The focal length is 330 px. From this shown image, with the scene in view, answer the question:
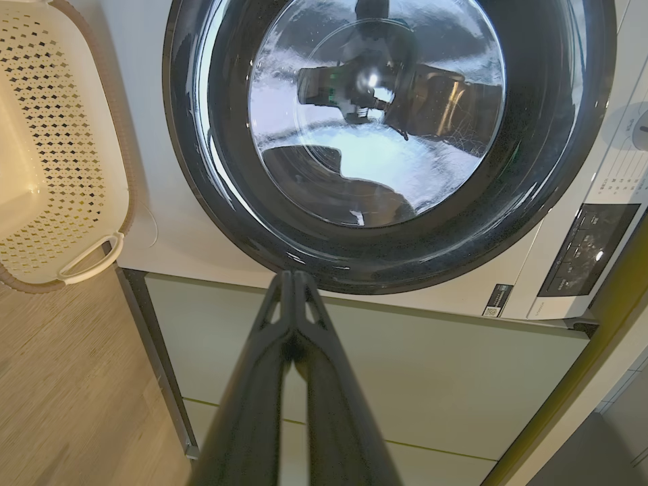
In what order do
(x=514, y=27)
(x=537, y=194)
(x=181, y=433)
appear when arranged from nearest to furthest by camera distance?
(x=514, y=27) < (x=537, y=194) < (x=181, y=433)

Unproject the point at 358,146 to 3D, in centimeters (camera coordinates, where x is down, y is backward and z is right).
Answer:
(-12.7, -43.4, 4.4)

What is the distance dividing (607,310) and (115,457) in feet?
3.212

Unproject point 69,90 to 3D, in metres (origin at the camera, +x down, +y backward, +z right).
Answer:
(-0.199, -0.387, -0.329)

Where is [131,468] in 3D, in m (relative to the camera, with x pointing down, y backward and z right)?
(0.551, -0.758, -0.466)

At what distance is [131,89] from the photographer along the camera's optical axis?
417mm

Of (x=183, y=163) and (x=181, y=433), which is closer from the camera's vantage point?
(x=183, y=163)

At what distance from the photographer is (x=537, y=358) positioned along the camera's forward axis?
552 millimetres

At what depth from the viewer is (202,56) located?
14.17 inches

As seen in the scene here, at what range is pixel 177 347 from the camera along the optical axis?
71.1 centimetres

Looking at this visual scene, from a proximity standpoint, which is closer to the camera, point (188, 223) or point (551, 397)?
point (188, 223)

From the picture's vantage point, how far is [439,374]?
612mm

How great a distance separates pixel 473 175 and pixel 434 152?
5.7 cm

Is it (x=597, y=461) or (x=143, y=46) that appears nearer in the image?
(x=143, y=46)

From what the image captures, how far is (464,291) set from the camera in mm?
507

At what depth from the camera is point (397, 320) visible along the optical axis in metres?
0.559

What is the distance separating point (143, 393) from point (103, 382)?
0.599ft

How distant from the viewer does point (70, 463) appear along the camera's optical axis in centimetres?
55.9

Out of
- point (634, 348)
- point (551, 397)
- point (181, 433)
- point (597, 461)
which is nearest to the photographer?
point (634, 348)

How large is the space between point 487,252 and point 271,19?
0.380 metres

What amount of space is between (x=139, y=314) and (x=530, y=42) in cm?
82.2

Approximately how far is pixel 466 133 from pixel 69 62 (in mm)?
492

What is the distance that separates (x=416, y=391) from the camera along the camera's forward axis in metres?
0.648
